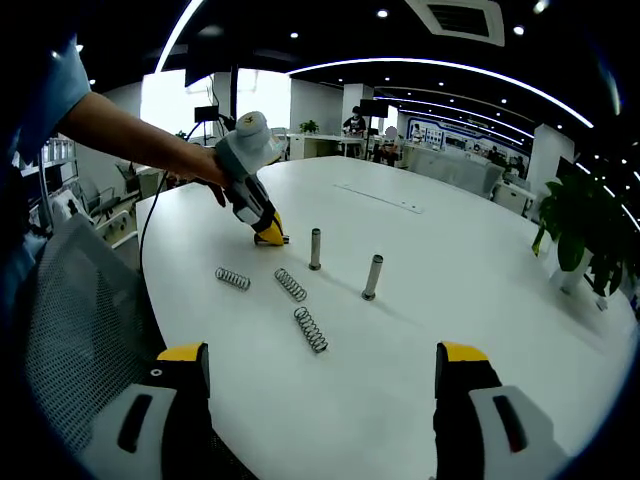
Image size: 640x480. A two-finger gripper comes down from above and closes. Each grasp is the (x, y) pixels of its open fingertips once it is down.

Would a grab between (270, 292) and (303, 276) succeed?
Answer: Yes

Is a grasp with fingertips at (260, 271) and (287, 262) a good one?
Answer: No

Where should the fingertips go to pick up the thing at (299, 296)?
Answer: [[272, 289], [301, 278]]

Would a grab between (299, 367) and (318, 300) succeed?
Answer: No

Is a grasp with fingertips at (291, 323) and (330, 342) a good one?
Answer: No

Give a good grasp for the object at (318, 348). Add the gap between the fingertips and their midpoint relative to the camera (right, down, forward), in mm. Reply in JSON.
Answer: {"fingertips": [[293, 336], [324, 324]], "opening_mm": 35, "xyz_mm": [-15, 84, 202]}

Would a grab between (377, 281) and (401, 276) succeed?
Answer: No

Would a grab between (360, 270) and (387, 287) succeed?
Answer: Yes

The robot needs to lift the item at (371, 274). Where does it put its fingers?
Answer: [[356, 272], [389, 286]]

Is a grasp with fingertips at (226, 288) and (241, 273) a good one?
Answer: Yes

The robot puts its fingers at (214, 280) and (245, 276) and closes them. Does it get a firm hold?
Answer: No

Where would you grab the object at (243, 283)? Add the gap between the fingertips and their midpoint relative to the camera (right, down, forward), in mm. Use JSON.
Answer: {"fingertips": [[223, 287], [238, 272]], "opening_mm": 35, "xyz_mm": [-122, 42, 257]}

